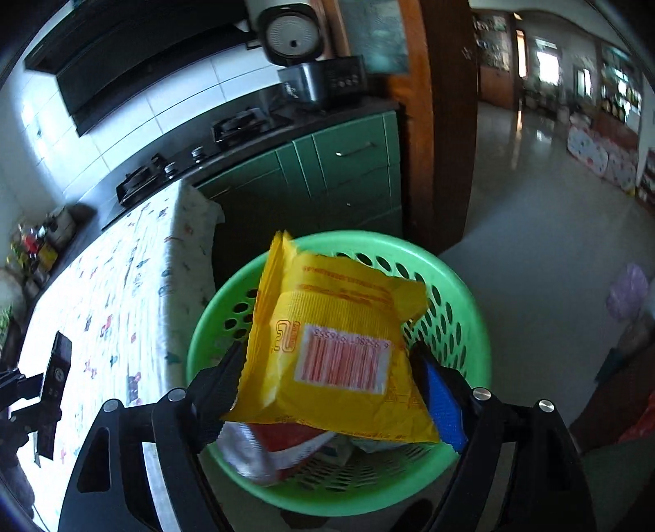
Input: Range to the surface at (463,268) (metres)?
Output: About 1.109 metres
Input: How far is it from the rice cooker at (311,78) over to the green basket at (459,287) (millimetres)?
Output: About 761 millimetres
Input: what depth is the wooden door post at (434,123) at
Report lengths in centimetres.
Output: About 66.2 centimetres
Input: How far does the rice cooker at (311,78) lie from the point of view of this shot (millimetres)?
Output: About 598 millimetres
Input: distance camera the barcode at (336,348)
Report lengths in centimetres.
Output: About 9.3 centimetres
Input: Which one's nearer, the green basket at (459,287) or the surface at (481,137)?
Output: The green basket at (459,287)
